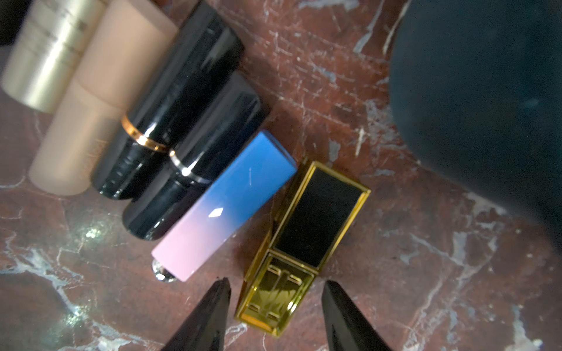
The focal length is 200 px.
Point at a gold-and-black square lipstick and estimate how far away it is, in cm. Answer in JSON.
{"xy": [316, 212], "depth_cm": 7.3}
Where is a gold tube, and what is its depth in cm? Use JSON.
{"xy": [49, 51], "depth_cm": 6.9}
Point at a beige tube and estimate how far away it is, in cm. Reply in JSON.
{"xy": [100, 100], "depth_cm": 7.2}
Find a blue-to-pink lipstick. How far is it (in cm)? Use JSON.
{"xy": [224, 203], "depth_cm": 7.7}
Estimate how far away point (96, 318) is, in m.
0.124
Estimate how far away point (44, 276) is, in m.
0.118
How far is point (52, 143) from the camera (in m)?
0.078
